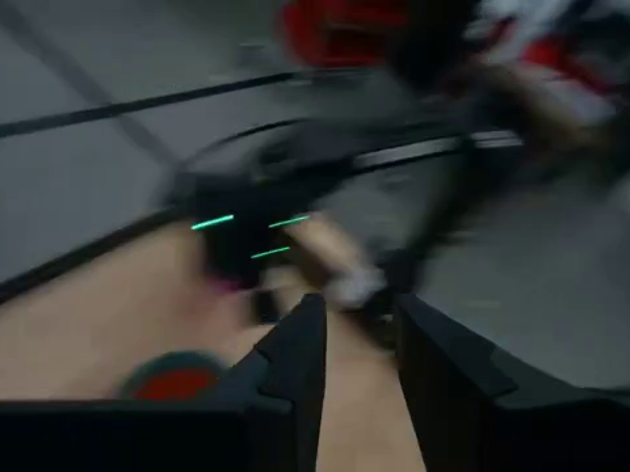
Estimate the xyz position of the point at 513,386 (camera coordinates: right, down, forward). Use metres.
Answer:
(0.029, 0.022, 0.061)

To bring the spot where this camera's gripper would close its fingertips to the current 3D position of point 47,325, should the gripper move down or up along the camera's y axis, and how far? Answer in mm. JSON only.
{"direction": "down", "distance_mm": 88}

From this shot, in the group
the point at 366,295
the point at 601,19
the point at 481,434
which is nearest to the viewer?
the point at 481,434

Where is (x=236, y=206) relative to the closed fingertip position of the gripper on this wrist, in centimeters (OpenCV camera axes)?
(-9.3, -5.1, 33.3)

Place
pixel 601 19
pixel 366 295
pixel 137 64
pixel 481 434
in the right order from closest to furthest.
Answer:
pixel 481 434
pixel 366 295
pixel 137 64
pixel 601 19

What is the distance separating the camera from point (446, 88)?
160.28 inches

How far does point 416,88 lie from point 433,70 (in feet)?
0.77

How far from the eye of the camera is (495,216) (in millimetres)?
3477

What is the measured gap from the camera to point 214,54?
295.3 cm

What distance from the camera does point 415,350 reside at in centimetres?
8.6

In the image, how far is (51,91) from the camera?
6.351 feet

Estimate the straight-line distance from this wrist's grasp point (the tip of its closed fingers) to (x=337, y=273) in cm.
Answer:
74.0

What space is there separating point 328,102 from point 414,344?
11.641 ft

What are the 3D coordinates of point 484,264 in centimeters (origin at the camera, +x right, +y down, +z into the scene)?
(115.0, 19.1, 283.9)

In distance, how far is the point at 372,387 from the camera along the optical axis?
707mm

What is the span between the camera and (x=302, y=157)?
437mm

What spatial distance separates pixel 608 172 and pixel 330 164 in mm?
5162

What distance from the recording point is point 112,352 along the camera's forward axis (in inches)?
20.92

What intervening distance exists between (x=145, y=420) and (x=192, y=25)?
3.51 meters

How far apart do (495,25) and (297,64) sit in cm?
149.1

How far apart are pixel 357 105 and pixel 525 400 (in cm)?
387.9

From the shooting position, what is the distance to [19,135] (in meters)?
1.68

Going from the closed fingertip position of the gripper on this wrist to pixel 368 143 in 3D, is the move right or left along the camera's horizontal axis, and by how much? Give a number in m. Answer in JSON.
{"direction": "right", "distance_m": 0.045}

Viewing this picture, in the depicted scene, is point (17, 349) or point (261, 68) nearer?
point (17, 349)

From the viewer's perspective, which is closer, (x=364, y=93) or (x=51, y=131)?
(x=51, y=131)

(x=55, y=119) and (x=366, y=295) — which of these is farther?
(x=55, y=119)

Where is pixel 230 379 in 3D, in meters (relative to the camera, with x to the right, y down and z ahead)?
(-0.013, 0.022, 0.065)
